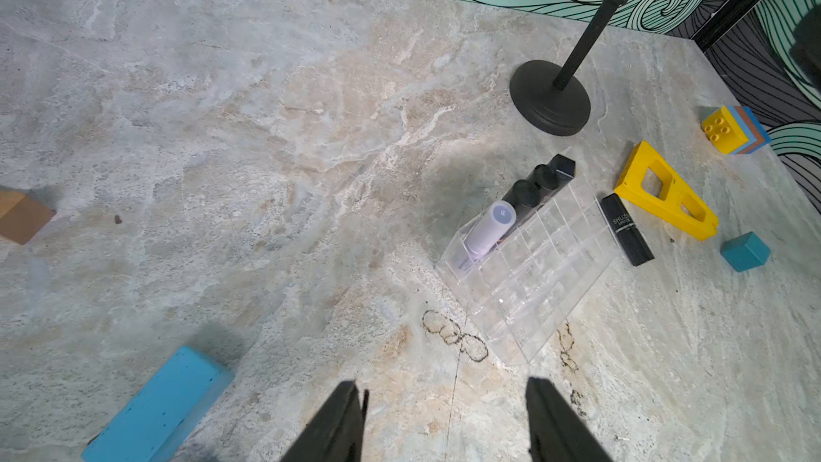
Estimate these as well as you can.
- distance from fingertips to the organizer at <520, 289>: 20.2 cm
- jaws-to-blue block at <133, 448> translation: 15.8 cm left, 8.2 cm down and 3.0 cm forward
